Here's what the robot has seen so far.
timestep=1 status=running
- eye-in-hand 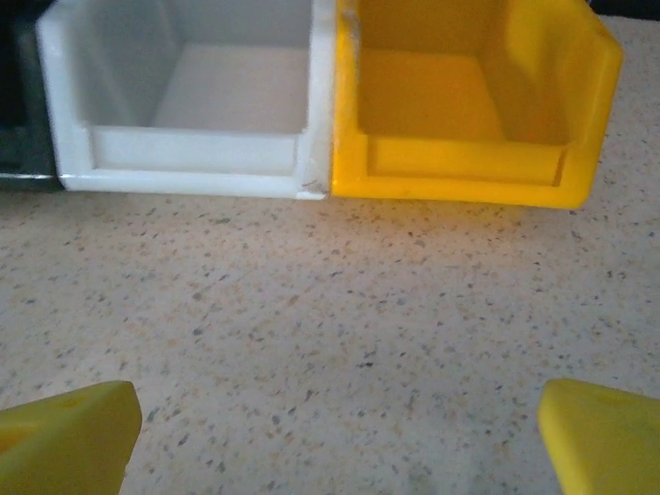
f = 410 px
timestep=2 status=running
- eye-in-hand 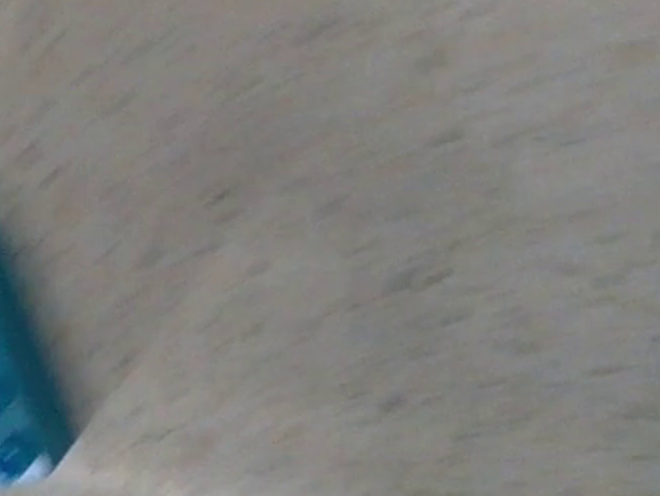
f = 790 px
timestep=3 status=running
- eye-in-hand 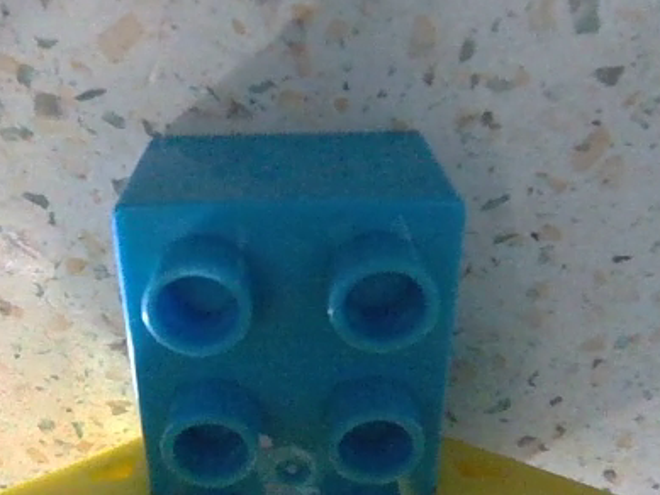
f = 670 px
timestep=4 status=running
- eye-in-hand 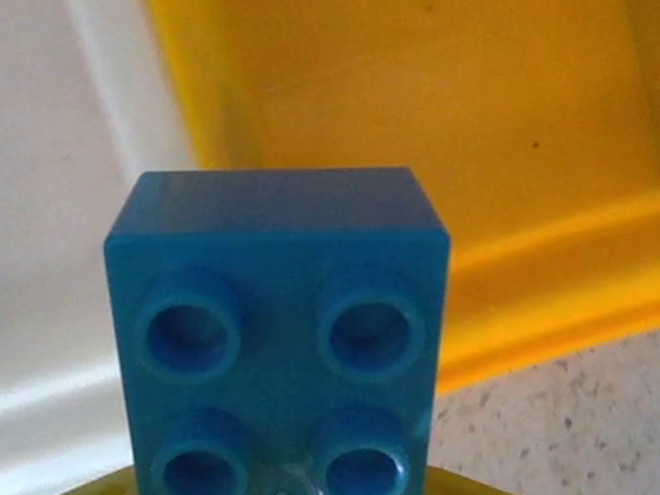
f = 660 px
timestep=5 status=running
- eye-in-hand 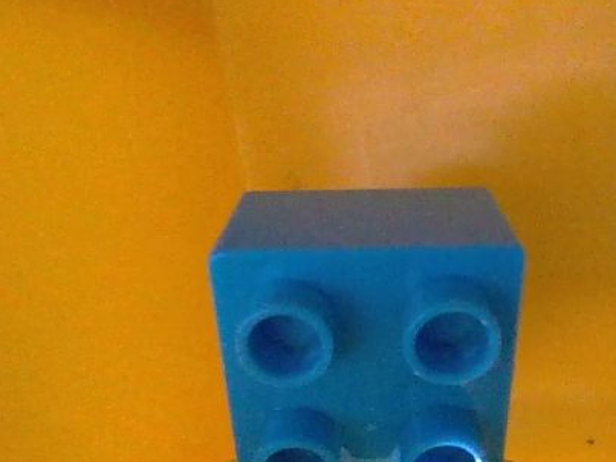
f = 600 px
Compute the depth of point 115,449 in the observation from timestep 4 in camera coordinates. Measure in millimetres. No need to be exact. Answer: 174mm from the camera.
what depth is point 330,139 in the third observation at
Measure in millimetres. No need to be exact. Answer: Close to 73mm.
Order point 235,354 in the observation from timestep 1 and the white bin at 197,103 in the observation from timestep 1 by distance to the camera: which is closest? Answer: That's point 235,354 in the observation from timestep 1.
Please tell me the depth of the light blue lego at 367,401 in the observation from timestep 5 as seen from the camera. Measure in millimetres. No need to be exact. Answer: Looks like 67mm.
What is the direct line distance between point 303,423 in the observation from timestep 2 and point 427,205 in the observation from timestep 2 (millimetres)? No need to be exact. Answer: Just about 65mm.
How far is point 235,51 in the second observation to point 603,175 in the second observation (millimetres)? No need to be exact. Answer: 89mm or so.
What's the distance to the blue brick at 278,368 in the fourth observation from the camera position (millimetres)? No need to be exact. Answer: Depth: 69mm.
